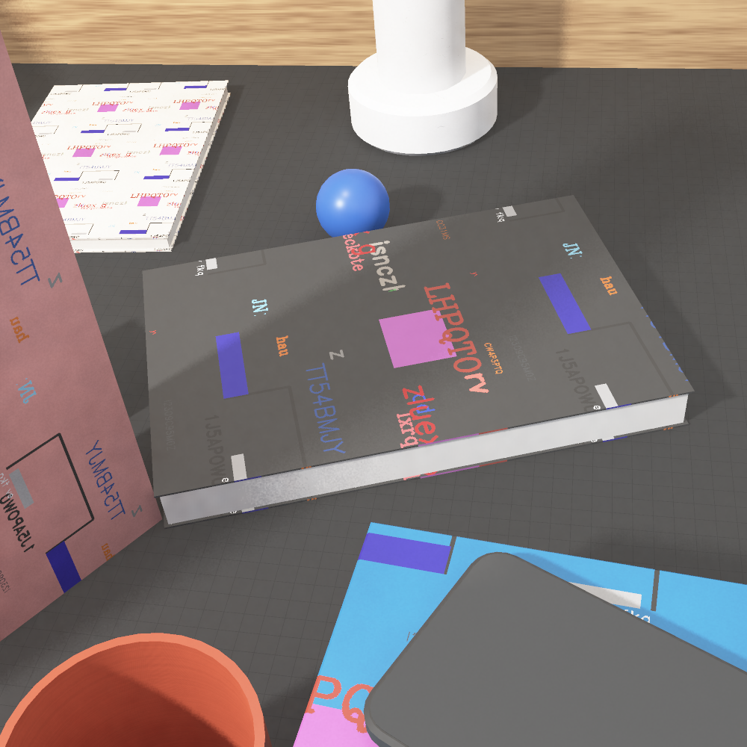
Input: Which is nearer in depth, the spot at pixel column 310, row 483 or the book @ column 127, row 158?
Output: The spot at pixel column 310, row 483.
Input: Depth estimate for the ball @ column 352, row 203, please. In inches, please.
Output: 23.2 in.
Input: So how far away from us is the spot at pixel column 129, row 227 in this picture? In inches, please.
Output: 24.9 in.
